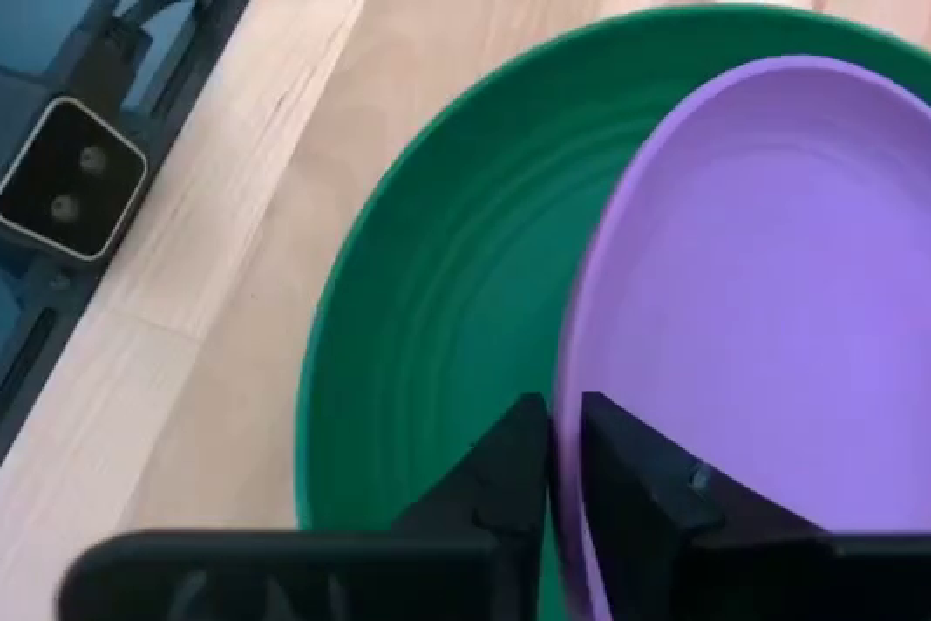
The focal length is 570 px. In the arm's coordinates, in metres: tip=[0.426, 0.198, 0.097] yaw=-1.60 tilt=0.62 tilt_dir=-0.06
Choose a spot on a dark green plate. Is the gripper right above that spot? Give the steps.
Dark green plate: pixel (415, 299)
Going straight down, the gripper lands at: (528, 437)
Error right in the picture ≈ -0.036 m
Error up in the picture ≈ 0.038 m
Picture right, in the arm's axes = (cos(yaw), sin(yaw)) = (cos(-1.60), sin(-1.60)) = (-0.029, -1.000)
Picture up, in the arm's axes = (-sin(yaw), cos(yaw)) = (1.000, -0.029)
Move = error right * picture right + error up * picture up = -0.036 * (-0.029, -1.000) + 0.038 * (1.000, -0.029) = (0.039, 0.035) m
New position = tip + move = (0.426, 0.198) + (0.039, 0.035) = (0.465, 0.233) m
Length of the move = sqrt(0.039^2 + 0.035^2) = 0.052 m
Lined up (within 0.02 m)? 0.052 >= 0.02, so no
